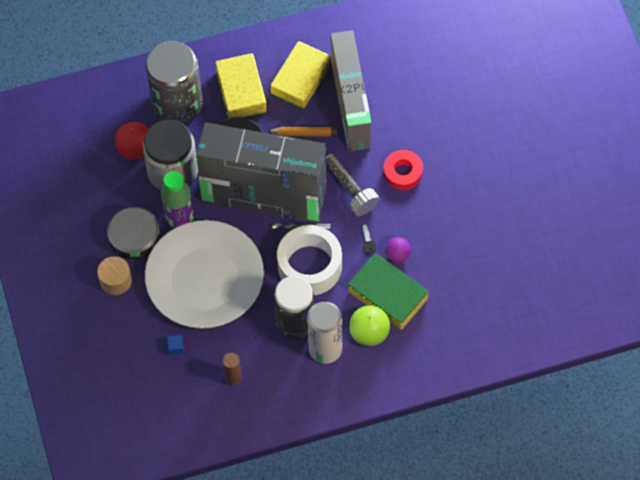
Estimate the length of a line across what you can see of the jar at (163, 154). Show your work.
Real span ~ 8.4 cm
Endpoints: (145, 157), (195, 150)
Span in the image = sqrt((195 - 145)**2 + (157 - 150)**2) = 50 px
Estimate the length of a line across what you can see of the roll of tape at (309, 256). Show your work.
Real span ~ 11.0 cm
Endpoints: (280, 243), (340, 271)
Span in the image = sqrt((340 - 280)**2 + (271 - 243)**2) = 66 px
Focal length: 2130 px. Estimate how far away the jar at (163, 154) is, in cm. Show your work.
Depth = focal length * real span / span in the image = 2130 * 8.4 / 50 = 357.8 cm
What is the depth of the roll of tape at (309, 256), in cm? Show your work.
Depth = focal length * real span / span in the image = 2130 * 11.0 / 66 = 355.0 cm
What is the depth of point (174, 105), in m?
3.569
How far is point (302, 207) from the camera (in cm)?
350.6
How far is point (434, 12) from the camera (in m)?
3.725
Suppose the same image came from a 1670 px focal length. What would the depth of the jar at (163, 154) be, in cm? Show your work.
Depth = focal length * real span / span in the image = 1670 * 8.4 / 50 = 280.6 cm
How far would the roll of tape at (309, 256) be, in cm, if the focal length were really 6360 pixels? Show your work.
Depth = focal length * real span / span in the image = 6360 * 11.0 / 66 = 1060.0 cm
